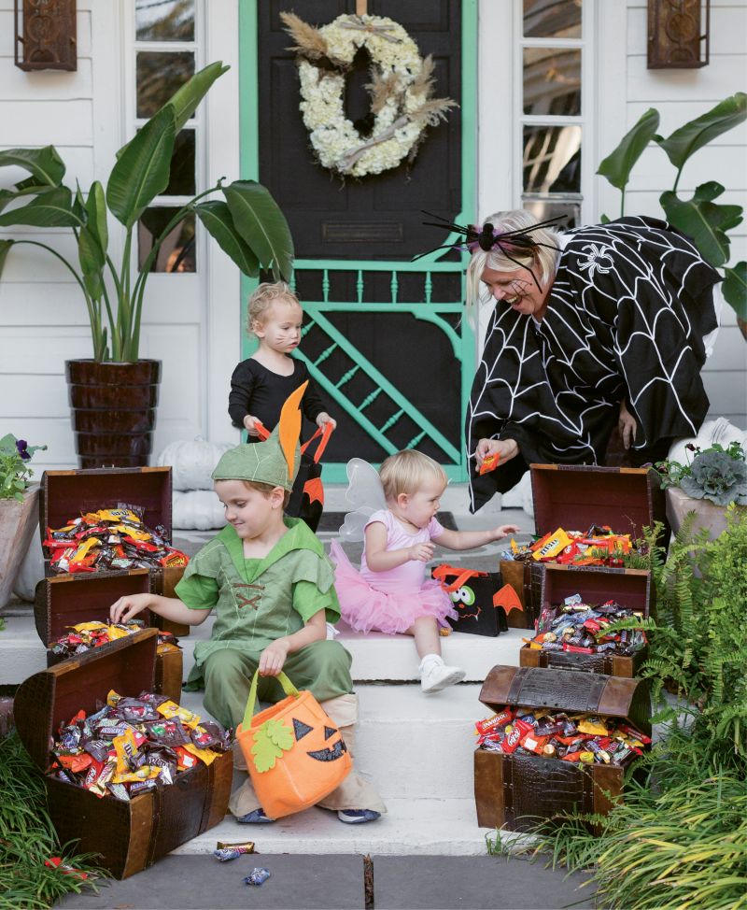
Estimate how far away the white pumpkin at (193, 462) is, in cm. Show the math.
Endpoints: (154, 464), (233, 446)
True size ≈ 34.6 cm
Size in the image = √((233 - 154)² + (464 - 446)²) = 81 px
Focal length ≈ 1230 px
Depth = focal length × true size / size in the image = 1230 × 34.6 / 81 = 525.4 cm
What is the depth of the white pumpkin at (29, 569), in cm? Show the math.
Endpoints: (39, 531), (14, 595)
True size ≈ 21.6 cm
Size in the image = √((39 - 14)² + (595 - 531)²) = 69 px
Depth = focal length × true size / size in the image = 1230 × 21.6 / 69 = 385.0 cm
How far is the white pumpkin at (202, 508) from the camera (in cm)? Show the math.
Endpoints: (172, 511), (224, 511)
True size ≈ 21.7 cm
Size in the image = 224 - 172 = 52 px
Depth = focal length × true size / size in the image = 1230 × 21.7 / 52 = 513.3 cm
